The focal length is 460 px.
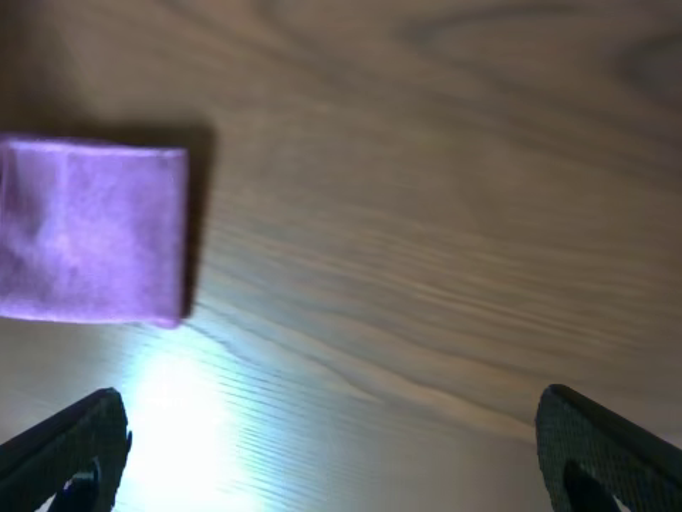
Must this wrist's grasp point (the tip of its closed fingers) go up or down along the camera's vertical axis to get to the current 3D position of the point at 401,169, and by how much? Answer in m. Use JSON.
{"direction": "up", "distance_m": 0.093}

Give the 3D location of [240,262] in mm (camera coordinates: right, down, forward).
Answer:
(-71, 5, 325)

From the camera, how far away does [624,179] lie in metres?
0.31

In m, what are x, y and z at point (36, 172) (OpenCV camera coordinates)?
(-0.196, -0.053, 0.286)

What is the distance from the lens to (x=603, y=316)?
1.027 ft

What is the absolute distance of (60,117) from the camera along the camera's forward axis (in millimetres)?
327

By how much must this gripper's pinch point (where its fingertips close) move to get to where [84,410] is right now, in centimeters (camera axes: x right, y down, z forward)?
(-4.2, -0.7, -1.5)

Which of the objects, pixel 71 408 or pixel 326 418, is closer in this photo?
pixel 71 408

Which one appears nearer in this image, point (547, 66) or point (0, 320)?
point (547, 66)

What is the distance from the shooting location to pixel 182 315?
330 millimetres

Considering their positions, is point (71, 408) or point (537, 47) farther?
point (537, 47)

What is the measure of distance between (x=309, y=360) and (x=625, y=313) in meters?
0.21

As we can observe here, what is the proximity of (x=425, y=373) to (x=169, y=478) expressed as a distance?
0.21 meters

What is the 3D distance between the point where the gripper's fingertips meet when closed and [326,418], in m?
0.25

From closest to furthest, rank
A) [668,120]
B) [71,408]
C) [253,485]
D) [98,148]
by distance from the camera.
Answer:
[71,408] → [98,148] → [668,120] → [253,485]

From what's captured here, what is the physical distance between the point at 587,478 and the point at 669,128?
11.96 inches

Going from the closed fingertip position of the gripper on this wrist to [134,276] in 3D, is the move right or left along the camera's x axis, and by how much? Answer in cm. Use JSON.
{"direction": "left", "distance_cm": 13.0}

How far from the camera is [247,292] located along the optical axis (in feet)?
1.07

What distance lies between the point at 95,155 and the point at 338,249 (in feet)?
0.54

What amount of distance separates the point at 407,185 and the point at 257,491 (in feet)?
0.81

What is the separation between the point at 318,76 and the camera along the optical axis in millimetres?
314

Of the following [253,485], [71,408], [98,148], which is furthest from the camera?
[253,485]

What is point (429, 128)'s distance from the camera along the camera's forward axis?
312mm

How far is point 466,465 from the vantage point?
0.33m

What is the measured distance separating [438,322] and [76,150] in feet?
0.85

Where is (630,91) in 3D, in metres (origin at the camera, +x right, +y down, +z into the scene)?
(0.187, -0.106, 0.303)

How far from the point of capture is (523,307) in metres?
0.32
